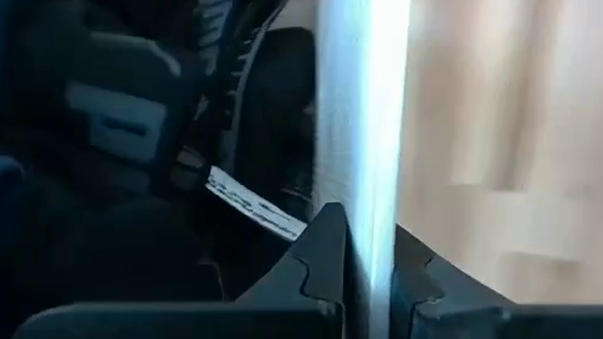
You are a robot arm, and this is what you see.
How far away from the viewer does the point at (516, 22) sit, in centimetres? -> 26.3 centimetres
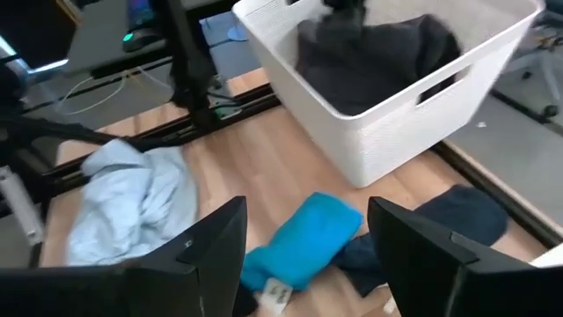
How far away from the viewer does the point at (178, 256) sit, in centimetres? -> 6.2 centimetres
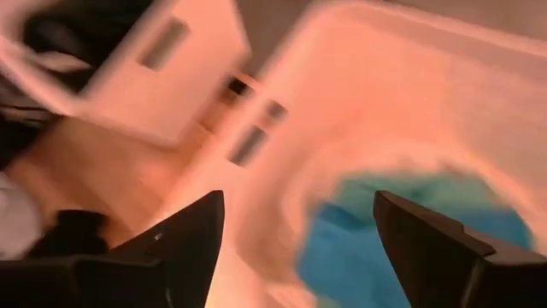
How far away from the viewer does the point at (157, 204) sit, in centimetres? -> 49.6 centimetres
